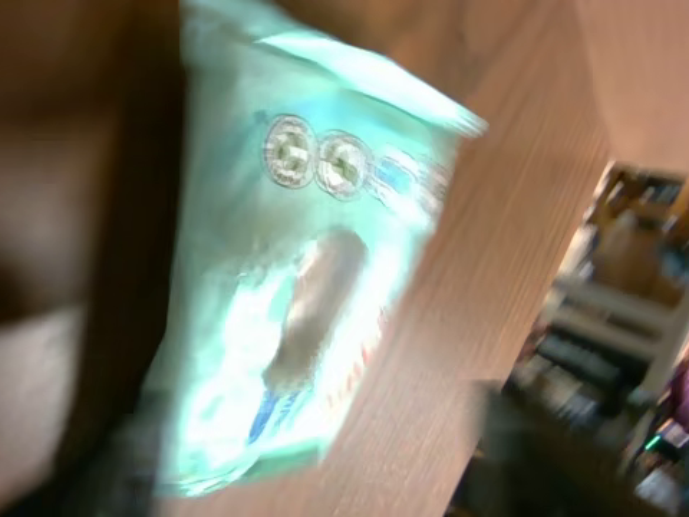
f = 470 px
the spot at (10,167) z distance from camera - 8.9 cm
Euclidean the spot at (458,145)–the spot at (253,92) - 13.7 cm
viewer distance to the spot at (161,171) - 11.3 cm
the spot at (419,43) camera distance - 17.4 cm
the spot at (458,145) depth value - 21.6 cm
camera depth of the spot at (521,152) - 26.8 cm
